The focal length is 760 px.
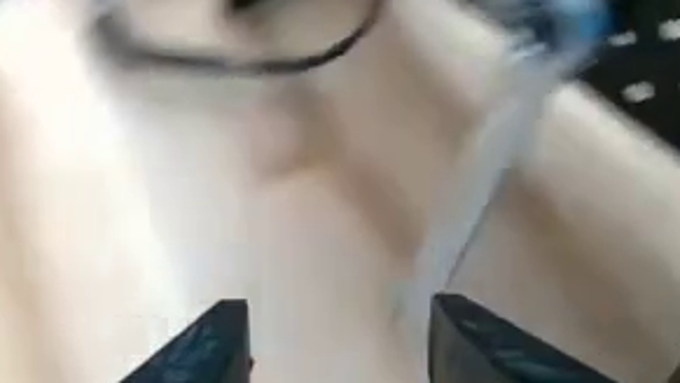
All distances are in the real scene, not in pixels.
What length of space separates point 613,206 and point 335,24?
12.6 cm

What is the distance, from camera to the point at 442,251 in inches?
9.68

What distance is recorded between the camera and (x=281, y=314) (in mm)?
224

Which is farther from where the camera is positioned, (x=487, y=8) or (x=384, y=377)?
(x=487, y=8)

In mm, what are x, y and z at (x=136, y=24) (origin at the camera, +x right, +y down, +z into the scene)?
(-81, -66, 297)

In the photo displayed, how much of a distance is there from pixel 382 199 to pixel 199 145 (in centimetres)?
6.5

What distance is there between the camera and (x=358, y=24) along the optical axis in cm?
31.2

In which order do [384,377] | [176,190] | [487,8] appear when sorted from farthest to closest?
[487,8] → [176,190] → [384,377]

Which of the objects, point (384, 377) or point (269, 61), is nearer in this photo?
point (384, 377)

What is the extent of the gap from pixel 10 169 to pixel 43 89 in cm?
3.8

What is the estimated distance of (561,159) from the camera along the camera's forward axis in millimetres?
276

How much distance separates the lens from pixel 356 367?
0.710 feet

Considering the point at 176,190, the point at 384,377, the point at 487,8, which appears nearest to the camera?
the point at 384,377

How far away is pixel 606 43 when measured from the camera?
249 mm

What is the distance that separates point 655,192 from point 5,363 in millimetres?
216

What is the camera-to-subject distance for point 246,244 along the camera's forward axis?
0.238m

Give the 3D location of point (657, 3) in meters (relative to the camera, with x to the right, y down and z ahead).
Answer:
(0.089, -0.053, 0.228)

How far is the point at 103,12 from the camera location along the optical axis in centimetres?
29.8

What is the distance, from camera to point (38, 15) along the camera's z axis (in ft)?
0.971

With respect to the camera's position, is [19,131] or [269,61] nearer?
[19,131]

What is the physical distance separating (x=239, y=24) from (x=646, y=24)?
148 millimetres

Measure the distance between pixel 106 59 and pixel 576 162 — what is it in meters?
0.175

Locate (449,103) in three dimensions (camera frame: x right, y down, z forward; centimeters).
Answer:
(3.9, -3.2, 28.8)
